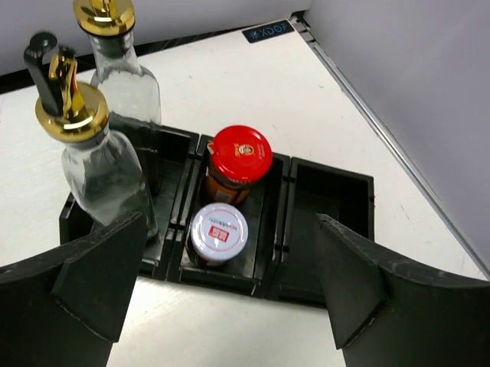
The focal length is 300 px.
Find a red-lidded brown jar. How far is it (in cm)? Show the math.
Position in the image: (240, 160)
Endpoints: (209, 143), (256, 182)
Size in pixels = sqrt((256 - 209)^2 + (182 - 143)^2) = 61 px
Actual size: about 6.2 cm
Distance from the camera = focal length * actual size / size in pixels = 300 * 6.2 / 61 = 30.5 cm
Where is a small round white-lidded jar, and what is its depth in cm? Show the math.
Position in the image: (218, 236)
Endpoints: (189, 230), (246, 240)
Size in pixels = sqrt((246 - 189)^2 + (240 - 230)^2) = 58 px
Actual size: about 6.1 cm
Distance from the camera = focal length * actual size / size in pixels = 300 * 6.1 / 58 = 31.6 cm
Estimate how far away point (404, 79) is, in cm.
53.5
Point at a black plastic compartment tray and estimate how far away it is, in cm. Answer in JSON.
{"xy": [246, 278], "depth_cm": 35.9}
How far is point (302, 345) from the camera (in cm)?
38.3
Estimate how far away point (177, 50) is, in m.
0.523
